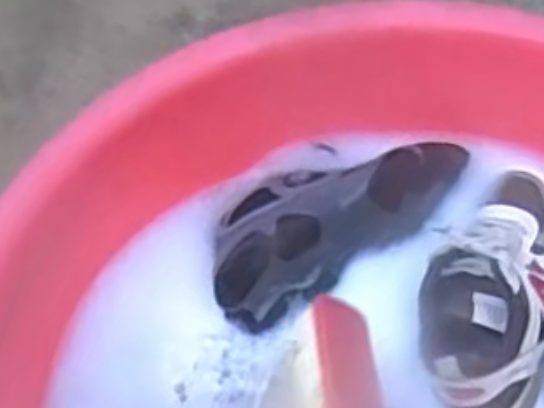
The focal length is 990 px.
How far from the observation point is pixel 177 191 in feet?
2.820

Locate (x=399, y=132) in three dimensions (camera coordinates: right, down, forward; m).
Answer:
(0.118, -0.066, 0.910)

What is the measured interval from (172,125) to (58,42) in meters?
0.352

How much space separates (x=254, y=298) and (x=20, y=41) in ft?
1.565

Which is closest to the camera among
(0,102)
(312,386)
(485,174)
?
(312,386)

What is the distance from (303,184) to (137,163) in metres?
0.147

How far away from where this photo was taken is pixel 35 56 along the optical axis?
1.092 m

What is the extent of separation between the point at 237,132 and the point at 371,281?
6.93 inches

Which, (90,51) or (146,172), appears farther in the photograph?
(90,51)

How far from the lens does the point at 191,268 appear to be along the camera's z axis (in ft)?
2.742

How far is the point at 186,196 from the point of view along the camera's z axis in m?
0.869

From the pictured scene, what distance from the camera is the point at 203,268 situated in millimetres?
837

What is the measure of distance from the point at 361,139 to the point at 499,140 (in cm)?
12.6

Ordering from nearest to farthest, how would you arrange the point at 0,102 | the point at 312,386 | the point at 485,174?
1. the point at 312,386
2. the point at 485,174
3. the point at 0,102

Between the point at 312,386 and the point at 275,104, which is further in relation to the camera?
the point at 275,104

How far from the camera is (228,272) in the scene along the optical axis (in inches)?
30.96

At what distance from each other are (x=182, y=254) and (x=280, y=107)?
15.6 cm

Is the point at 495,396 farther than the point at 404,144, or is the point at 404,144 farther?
the point at 404,144

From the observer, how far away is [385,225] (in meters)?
0.868

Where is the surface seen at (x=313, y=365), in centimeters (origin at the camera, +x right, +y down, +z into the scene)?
(2.2, 8.4, 51.2)

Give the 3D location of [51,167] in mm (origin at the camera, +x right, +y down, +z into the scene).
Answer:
(-161, -27, 727)

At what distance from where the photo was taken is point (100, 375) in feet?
2.555

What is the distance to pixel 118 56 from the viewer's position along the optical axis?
1.091 metres
